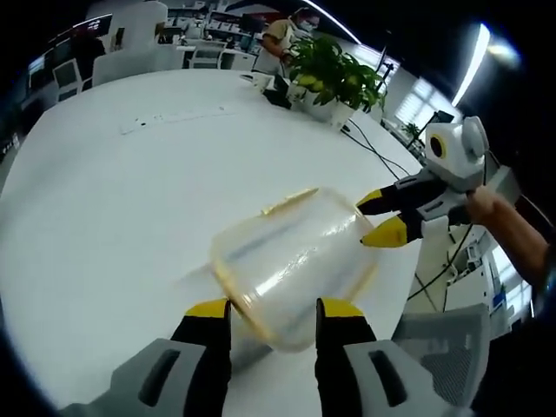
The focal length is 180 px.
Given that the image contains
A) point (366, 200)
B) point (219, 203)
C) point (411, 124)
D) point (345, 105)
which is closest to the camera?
point (366, 200)

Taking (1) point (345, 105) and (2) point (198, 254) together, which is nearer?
(2) point (198, 254)

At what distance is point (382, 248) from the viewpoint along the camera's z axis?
304 mm

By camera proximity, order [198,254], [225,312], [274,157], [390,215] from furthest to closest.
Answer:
[390,215] > [274,157] > [198,254] > [225,312]

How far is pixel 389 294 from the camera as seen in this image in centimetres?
24.6

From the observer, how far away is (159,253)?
167 millimetres

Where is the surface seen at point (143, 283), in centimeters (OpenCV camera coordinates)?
(-13.3, 7.0, 14.1)

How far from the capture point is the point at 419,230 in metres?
0.136

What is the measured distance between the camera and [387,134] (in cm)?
118.4

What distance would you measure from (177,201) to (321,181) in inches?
10.41

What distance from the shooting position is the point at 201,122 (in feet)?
1.108

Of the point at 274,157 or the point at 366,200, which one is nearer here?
the point at 366,200

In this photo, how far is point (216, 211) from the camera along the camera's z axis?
226 millimetres

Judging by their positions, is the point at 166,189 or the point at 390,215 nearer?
the point at 166,189

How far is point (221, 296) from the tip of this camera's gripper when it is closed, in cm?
7.5

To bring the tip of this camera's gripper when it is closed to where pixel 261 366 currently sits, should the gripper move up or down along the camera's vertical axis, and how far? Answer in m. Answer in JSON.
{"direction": "down", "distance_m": 0.099}

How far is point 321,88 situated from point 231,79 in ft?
1.383

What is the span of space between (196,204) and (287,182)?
15.7 cm

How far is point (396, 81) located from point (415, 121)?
1.271m

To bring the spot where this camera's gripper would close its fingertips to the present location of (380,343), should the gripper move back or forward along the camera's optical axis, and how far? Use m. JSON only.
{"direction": "back", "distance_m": 0.073}

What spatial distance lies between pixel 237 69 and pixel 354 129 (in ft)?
9.098

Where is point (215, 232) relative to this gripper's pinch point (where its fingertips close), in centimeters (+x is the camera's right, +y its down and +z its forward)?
(-6.7, -3.0, 8.4)

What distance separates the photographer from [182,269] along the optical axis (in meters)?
0.168

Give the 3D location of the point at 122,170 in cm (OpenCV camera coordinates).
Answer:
(-23.1, -6.7, 20.2)

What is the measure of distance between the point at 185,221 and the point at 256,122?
1.070ft

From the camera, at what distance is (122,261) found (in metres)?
0.142

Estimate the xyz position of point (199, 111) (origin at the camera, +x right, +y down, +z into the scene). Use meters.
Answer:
(-0.183, -0.248, 0.365)
